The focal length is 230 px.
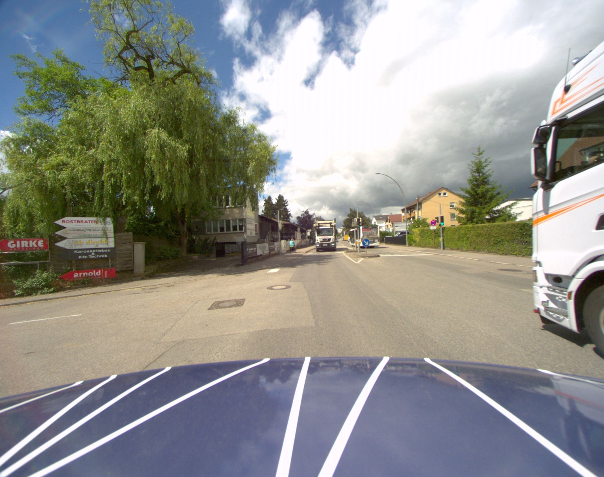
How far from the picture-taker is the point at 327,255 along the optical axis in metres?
22.1

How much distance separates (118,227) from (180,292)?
265 inches

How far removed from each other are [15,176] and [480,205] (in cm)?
3173

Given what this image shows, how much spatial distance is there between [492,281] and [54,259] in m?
17.6

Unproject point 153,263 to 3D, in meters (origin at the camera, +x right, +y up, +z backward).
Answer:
(-9.50, -1.63, -15.19)

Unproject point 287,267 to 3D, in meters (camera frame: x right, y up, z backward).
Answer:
(-0.77, -1.71, -13.52)

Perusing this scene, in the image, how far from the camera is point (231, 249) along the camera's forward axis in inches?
1020

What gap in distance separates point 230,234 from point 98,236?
18851 millimetres

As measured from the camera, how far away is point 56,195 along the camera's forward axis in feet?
34.5

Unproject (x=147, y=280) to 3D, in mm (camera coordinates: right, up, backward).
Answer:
(-7668, -2089, -11789)

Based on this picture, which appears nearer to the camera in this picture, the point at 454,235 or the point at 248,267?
the point at 248,267

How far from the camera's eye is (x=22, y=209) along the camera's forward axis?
973 centimetres

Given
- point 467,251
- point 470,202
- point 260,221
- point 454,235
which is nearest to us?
point 467,251

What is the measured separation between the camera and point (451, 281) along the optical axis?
8.19 meters

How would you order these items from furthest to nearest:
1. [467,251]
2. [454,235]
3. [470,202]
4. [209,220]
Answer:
[209,220], [470,202], [454,235], [467,251]

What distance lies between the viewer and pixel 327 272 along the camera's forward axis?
1116 centimetres

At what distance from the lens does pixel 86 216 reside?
11.5 m

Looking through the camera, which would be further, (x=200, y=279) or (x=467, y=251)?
(x=467, y=251)

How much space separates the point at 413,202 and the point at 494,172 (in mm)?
48031

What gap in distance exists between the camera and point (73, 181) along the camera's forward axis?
1098 cm

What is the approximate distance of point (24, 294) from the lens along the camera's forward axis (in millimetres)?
9431

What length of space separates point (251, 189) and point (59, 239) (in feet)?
32.1

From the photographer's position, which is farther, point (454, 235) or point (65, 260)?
point (454, 235)
